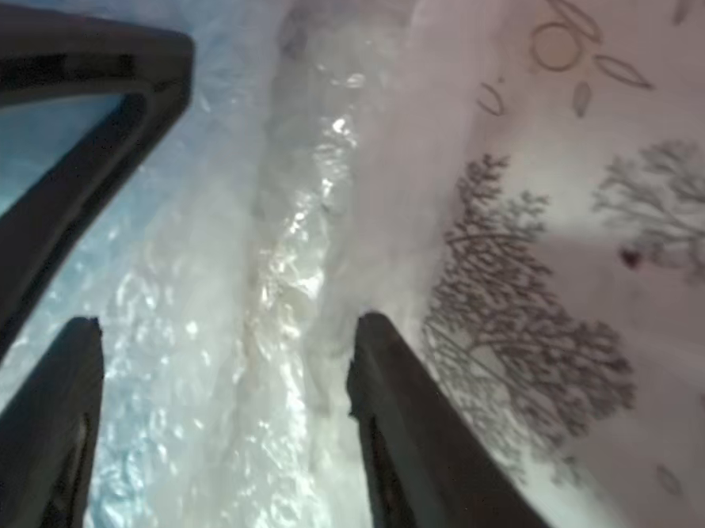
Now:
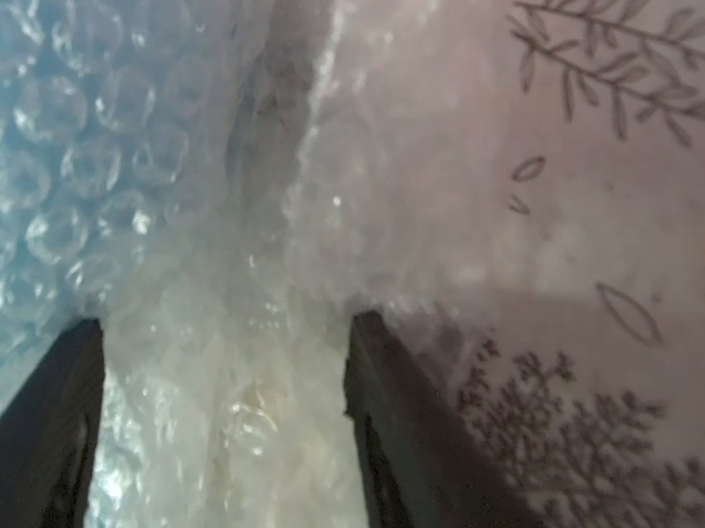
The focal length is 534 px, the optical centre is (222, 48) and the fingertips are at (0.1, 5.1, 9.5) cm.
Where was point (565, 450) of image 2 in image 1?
[449, 212]
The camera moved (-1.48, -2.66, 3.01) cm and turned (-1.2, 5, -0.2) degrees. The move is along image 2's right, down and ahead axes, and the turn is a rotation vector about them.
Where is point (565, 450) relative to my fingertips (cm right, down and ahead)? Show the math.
Match in image 1: (449, 212)
Lens distortion: small
Corrected for the turn = (449, 212) rotated by (1.2, -5, 0.2) degrees = (394, 195)
Parallax in y = 195 - 450 = -255 px
Pixels from centre = 195 - 48 = 147 px
Depth = (focal length · move down - pixels from centre · move ahead) / parallax = (534 · (-2.66) - 147 · 3.01) / (-255) = (-1420.44 - 442.47) / (-255) = -1862.91 / (-255) = 7.3 cm
Right of the camera ≈ 4.7 cm
Down from the camera ≈ 5.1 cm
Offset = (right, down, depth) - fingertips = (4.7, 5.1, 7.3) - (0.1, 5.1, 9.5) = (4.6, 0.0, -2.2) cm
Would closing now pinch that exact spot? maybe
